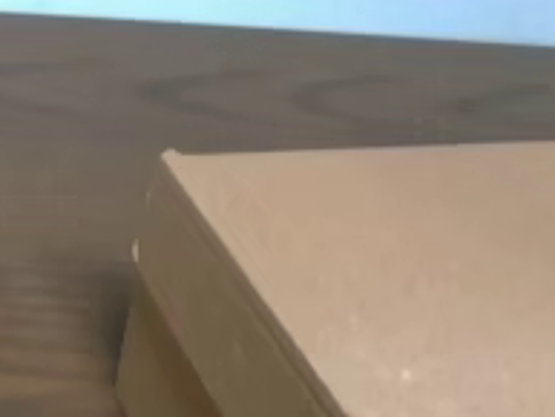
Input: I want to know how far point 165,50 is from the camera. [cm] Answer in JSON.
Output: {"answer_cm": 60}
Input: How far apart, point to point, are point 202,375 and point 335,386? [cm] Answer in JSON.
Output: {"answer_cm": 6}
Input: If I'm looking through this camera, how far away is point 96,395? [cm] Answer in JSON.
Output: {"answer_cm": 33}
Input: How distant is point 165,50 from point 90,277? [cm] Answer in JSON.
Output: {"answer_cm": 25}
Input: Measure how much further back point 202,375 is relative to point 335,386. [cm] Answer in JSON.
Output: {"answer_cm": 5}
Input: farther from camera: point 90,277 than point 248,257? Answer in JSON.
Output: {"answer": true}
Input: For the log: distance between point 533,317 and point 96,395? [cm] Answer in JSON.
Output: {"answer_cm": 16}
